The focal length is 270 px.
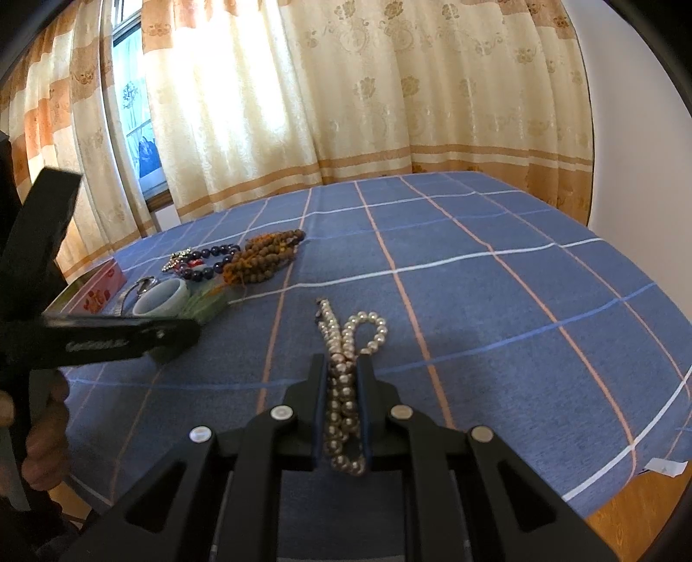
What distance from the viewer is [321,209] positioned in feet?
1.253

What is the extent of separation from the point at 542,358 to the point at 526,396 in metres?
0.028

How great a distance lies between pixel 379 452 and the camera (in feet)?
0.207

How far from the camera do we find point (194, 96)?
58.0 centimetres

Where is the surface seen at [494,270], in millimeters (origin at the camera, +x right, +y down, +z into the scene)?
(123, -19, 180)

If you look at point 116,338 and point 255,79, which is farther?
point 255,79

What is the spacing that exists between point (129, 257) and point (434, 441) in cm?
64.6

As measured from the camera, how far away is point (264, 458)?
5.5 centimetres

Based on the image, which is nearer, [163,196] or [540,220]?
[540,220]

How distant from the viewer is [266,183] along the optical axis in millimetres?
810

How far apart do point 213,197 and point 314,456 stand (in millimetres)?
895

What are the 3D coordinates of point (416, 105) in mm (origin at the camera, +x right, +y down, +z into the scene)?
(268, -641, 698)

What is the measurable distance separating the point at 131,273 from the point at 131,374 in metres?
0.305

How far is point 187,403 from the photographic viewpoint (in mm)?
131

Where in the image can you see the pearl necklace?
(346, 342)

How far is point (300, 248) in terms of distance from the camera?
27.6cm

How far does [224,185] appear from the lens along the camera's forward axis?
775 millimetres

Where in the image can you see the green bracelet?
(208, 309)

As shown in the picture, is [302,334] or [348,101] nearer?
[302,334]
